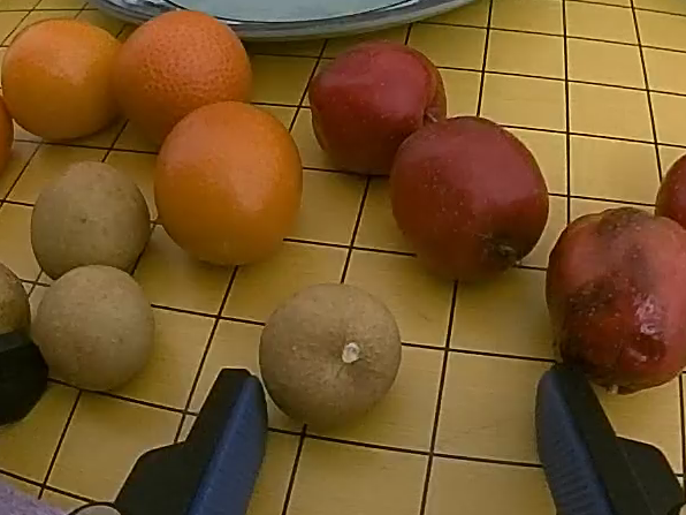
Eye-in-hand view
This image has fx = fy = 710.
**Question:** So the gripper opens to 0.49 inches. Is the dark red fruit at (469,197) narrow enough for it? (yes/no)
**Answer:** no

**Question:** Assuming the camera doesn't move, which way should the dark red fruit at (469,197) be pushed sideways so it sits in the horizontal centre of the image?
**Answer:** left

